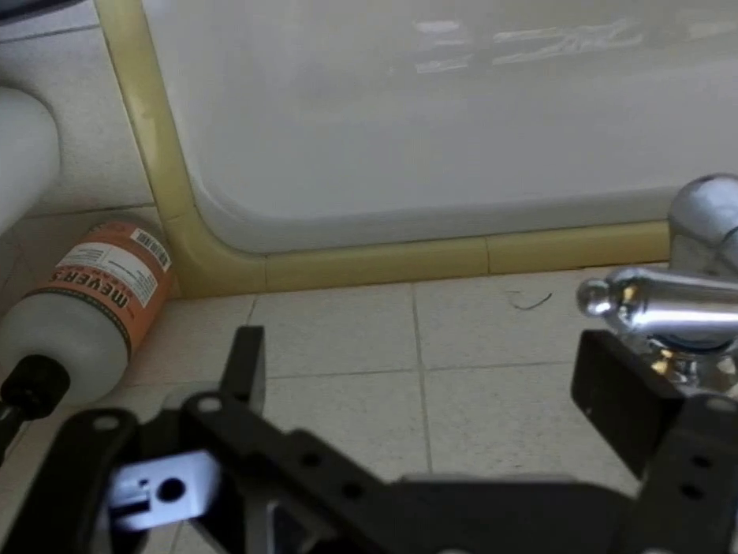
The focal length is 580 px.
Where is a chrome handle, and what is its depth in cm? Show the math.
Location: (706, 304)
Edges: (689, 338), (695, 275)
Size in the image = √((695 - 689)² + (338 - 275)²) = 63 px
Physical size ≈ 1.9 cm
Depth = focal length · physical size / size in the image = 580 · 1.9 / 63 = 17.5 cm
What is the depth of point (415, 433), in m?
0.275
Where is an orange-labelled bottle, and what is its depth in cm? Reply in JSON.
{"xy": [91, 308], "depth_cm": 30.1}
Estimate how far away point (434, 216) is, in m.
0.395
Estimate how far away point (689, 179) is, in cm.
36.8
